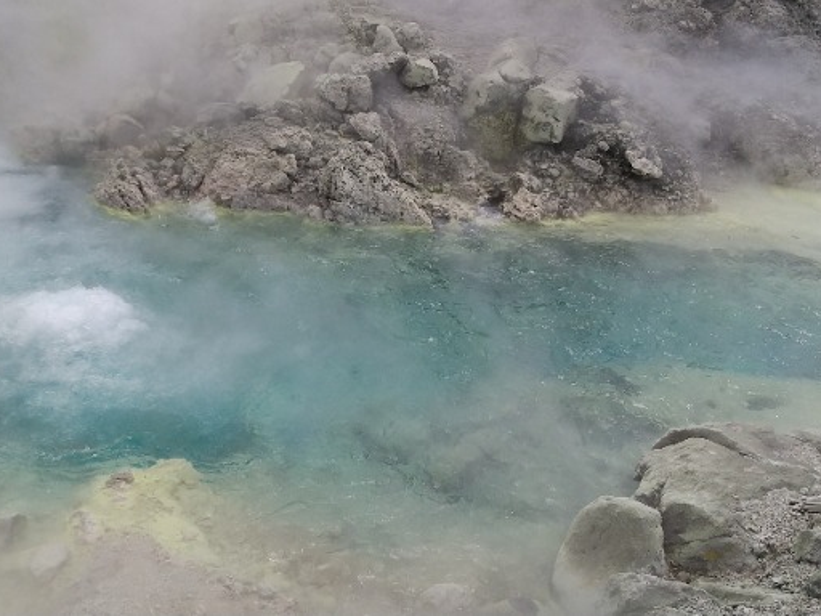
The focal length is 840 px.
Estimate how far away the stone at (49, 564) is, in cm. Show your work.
Edge pixels: (32, 575), (64, 544)
Real size ≈ 26.9 cm
Size in the image = √((64 − 32)² + (575 − 544)²) = 45 px
Depth = focal length × real size ÷ size in the image = 840 × 26.9 ÷ 45 = 502.1 cm
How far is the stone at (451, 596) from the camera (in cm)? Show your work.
Edge pixels: (422, 599), (474, 595)
Real size ≈ 31.2 cm
Size in the image = √((474 − 422)² + (599 − 595)²) = 52 px
Depth = focal length × real size ÷ size in the image = 840 × 31.2 ÷ 52 = 504.0 cm
